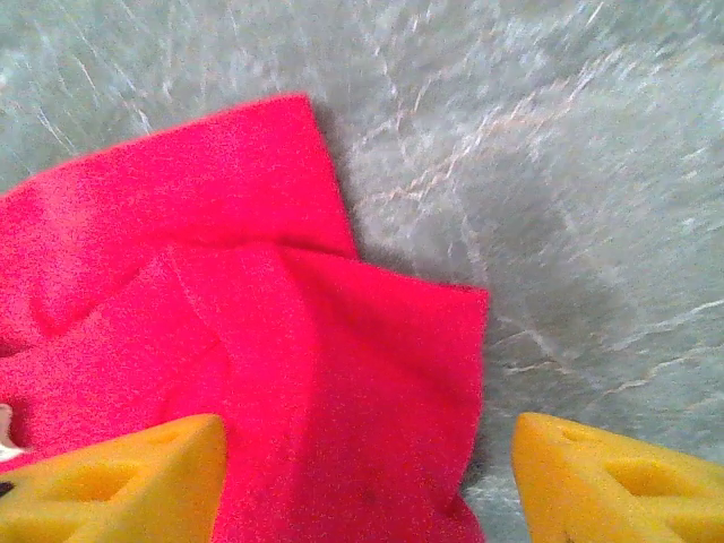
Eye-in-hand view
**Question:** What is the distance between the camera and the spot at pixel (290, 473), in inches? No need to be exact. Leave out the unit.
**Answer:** 5

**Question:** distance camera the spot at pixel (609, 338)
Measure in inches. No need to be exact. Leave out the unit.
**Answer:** 4

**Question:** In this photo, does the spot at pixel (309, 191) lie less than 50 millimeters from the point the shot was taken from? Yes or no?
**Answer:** No

